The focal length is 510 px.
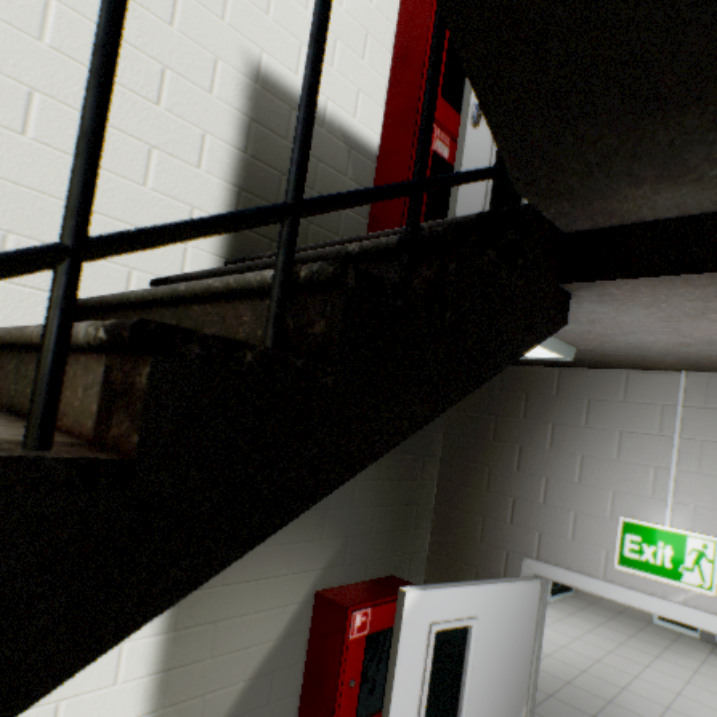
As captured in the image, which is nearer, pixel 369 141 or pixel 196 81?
pixel 196 81

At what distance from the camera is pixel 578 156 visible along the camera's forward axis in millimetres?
1130

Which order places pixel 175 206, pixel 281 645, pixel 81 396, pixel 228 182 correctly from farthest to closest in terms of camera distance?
pixel 281 645, pixel 228 182, pixel 175 206, pixel 81 396

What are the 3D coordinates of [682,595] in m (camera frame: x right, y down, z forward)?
(1.63, 1.19, 2.36)

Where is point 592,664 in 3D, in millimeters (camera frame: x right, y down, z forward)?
(3145, 4108, 6341)

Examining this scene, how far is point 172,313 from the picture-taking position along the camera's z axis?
1.36 meters

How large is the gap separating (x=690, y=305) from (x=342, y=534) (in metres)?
2.18

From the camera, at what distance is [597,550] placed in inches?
106

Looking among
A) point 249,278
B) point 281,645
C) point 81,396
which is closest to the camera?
point 81,396

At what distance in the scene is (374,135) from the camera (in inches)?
120

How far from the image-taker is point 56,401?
25.5 inches

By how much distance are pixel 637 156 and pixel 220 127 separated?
1.88m

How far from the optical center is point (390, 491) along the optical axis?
10.6 ft

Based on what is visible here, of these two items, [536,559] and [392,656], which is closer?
[392,656]

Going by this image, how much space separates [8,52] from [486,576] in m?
3.35

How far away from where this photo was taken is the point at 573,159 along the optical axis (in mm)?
1142

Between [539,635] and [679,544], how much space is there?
43.7 inches

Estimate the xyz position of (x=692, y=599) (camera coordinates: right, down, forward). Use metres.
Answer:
(1.66, 1.20, 2.33)

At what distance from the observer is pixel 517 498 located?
3.10 meters

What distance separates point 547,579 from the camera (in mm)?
3047

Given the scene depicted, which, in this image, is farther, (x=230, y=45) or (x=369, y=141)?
(x=369, y=141)

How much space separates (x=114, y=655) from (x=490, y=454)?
228 centimetres

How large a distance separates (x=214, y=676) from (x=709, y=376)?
285 centimetres
